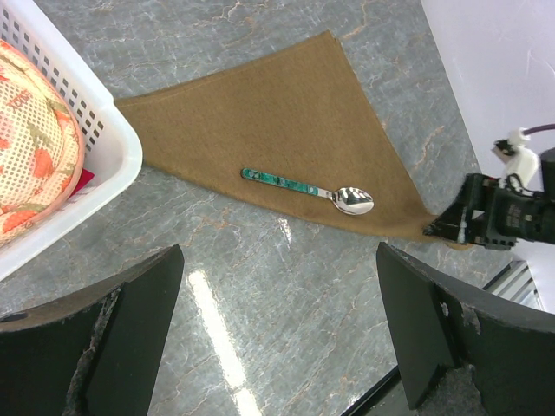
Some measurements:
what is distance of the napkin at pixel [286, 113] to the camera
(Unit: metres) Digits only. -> 0.496
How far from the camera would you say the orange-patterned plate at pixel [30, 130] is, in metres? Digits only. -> 0.258
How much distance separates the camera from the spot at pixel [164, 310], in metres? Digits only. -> 0.126
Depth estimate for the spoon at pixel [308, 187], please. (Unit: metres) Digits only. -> 0.484
